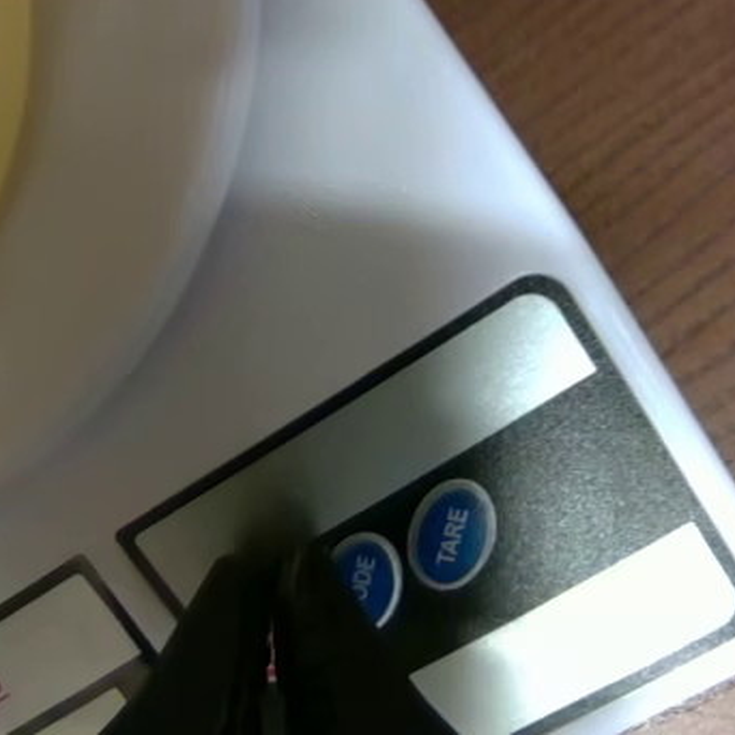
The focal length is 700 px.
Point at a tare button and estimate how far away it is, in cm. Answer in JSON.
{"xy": [452, 531], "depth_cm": 9.1}
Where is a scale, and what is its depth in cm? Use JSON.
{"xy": [400, 390], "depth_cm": 8.9}
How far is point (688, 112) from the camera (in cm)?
10.2
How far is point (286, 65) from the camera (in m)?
0.087
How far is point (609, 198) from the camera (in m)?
0.104
